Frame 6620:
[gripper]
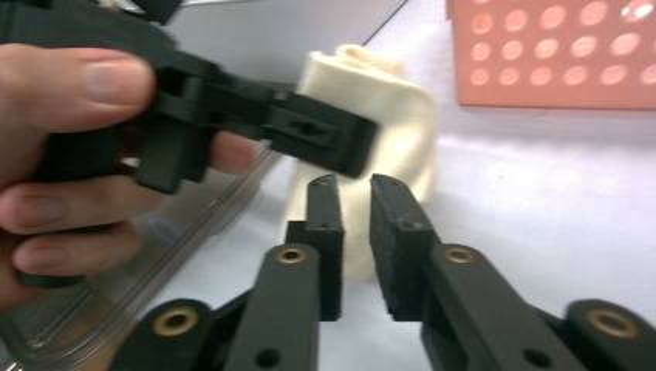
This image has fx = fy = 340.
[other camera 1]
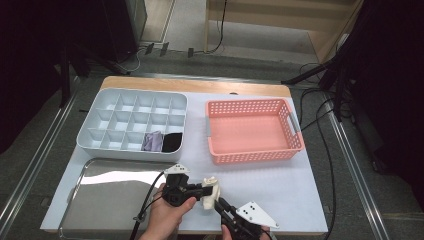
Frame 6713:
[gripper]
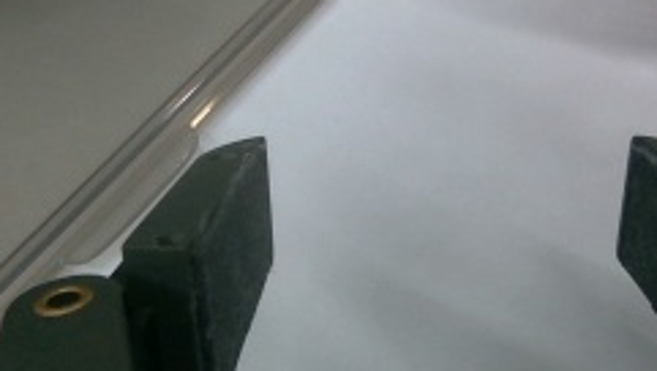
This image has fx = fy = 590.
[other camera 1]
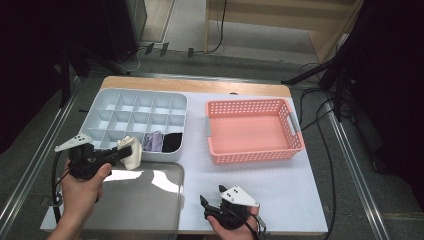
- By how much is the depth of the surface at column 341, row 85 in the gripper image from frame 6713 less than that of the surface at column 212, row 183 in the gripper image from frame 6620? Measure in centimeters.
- 5.8 centimeters
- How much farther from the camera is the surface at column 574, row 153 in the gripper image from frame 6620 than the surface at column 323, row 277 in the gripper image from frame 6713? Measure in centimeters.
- 3.2 centimeters
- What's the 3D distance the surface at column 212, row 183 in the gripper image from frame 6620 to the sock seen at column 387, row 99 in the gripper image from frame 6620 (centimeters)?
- 13.9 centimeters
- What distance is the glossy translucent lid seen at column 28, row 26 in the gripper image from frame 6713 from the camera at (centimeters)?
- 22.0 centimeters
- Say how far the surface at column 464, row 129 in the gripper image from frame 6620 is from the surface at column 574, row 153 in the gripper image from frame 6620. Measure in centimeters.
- 5.5 centimeters
